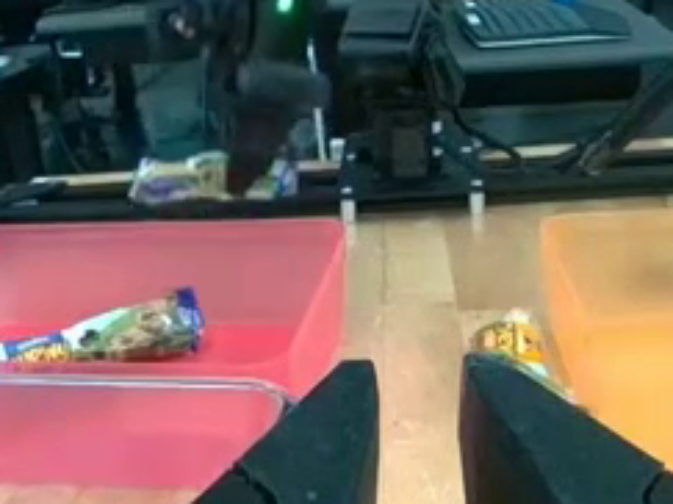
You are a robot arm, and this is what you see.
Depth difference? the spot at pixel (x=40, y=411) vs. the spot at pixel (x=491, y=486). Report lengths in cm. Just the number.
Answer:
31.9
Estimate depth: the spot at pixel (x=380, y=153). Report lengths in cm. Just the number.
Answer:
75.8
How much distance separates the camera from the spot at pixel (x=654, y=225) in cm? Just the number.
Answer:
51.0
